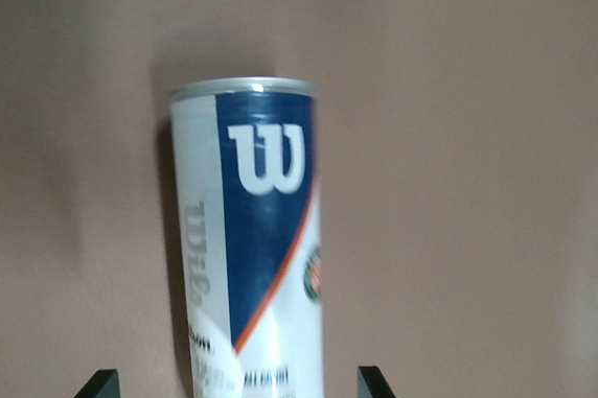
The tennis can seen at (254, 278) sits 4.5 centimetres from the gripper's fingertips.
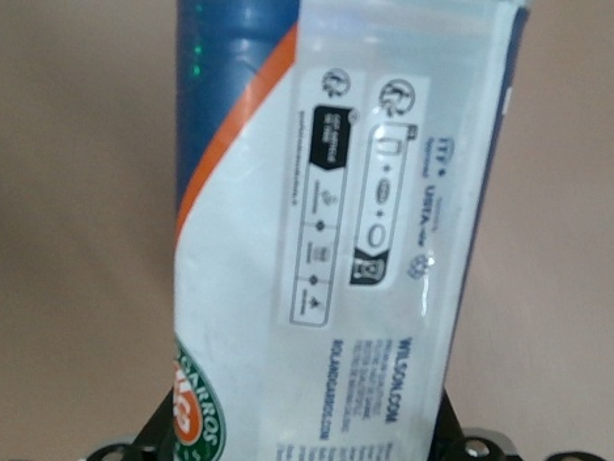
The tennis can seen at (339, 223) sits 8.9 centimetres from the gripper's fingertips.
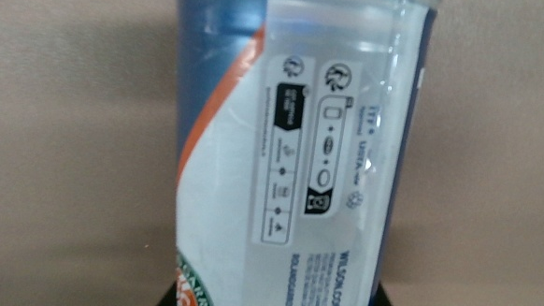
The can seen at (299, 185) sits 8.5 centimetres from the gripper's fingertips.
